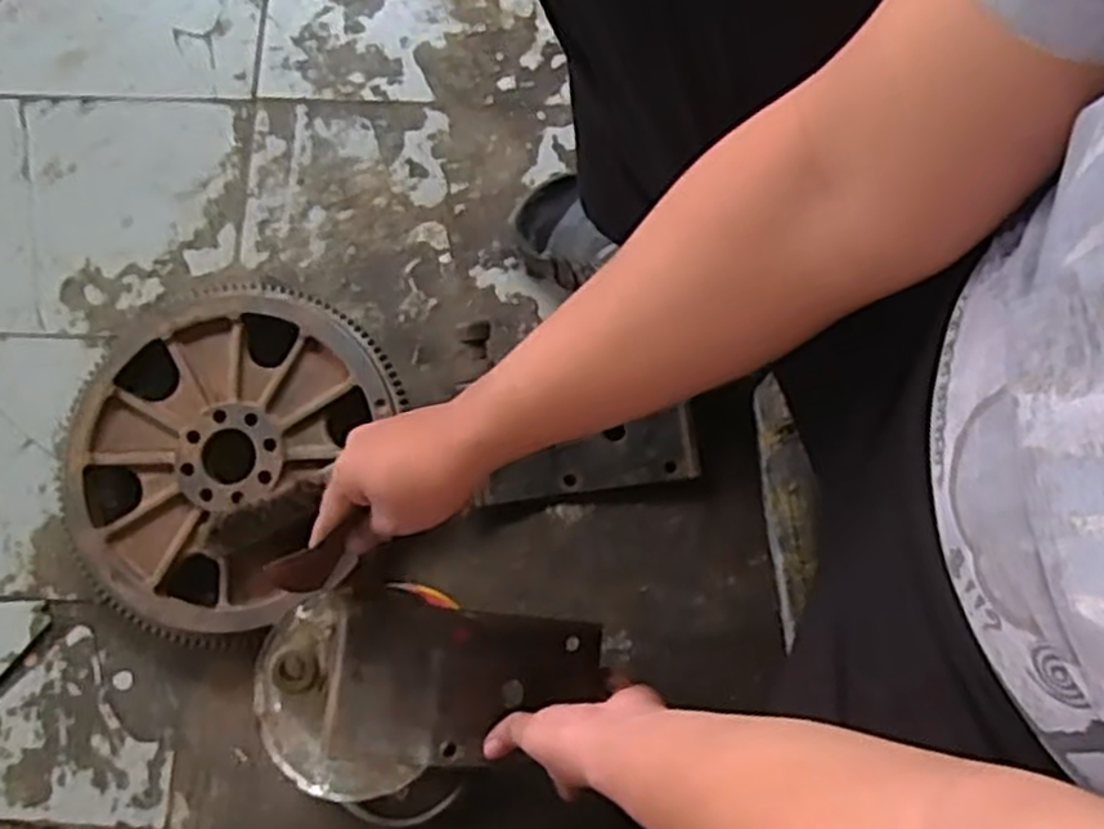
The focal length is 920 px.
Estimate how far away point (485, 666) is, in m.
0.651
